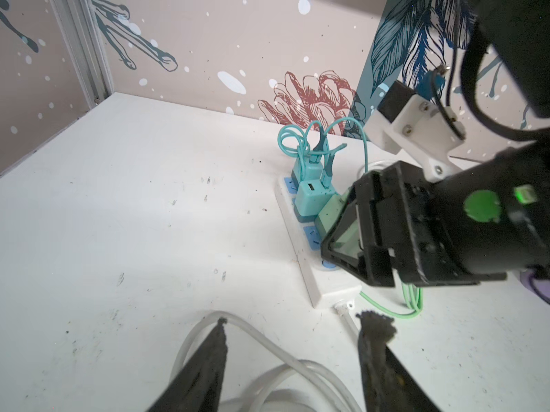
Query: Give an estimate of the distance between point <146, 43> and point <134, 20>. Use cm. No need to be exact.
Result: 4 cm
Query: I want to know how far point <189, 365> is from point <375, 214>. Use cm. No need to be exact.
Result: 12 cm
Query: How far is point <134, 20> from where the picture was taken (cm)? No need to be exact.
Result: 45 cm
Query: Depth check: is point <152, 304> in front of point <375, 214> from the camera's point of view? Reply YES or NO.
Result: NO
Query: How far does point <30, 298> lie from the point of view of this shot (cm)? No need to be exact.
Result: 22 cm
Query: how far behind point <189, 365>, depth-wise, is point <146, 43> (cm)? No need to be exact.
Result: 40 cm
